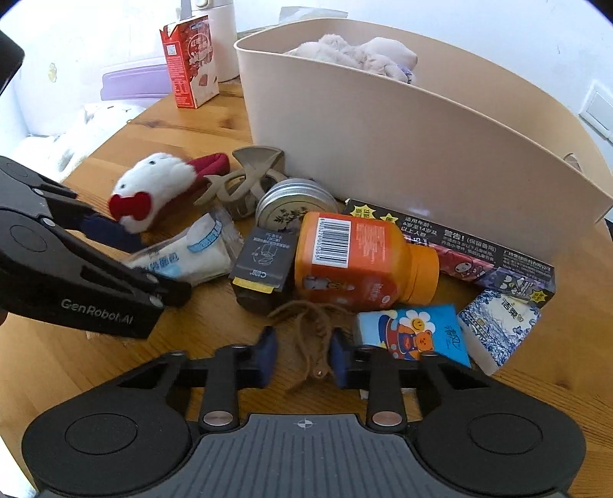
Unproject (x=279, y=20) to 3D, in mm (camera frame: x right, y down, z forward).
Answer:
(-27, -313, 272)

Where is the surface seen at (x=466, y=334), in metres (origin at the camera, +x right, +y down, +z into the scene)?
(0.095, 0.041, 0.142)

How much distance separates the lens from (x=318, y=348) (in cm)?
14.9

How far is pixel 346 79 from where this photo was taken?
11.9 centimetres

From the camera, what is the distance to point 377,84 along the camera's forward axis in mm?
113

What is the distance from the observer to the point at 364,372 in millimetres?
86

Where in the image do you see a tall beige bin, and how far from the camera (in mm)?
[422,146], 129 mm

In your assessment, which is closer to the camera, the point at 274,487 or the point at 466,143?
the point at 274,487

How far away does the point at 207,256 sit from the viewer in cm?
17.0

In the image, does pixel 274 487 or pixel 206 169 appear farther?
pixel 206 169

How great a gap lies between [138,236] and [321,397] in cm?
16.0

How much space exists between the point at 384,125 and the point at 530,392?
0.192 m

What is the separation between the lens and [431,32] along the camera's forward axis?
0.311 metres

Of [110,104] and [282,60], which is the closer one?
[282,60]

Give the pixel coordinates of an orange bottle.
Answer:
[356,261]

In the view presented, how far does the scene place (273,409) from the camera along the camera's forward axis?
0.135 m

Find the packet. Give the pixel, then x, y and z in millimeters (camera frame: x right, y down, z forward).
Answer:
(199,245), at (-62, -11, 170)

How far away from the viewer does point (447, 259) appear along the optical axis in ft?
0.507

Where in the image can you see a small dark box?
(264,261)

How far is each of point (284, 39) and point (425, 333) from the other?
0.249 metres

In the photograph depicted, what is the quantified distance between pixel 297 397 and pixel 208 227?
0.378ft

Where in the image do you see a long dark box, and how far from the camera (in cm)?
(479, 245), 14.9 cm

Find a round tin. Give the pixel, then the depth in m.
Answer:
[295,199], 0.159 m
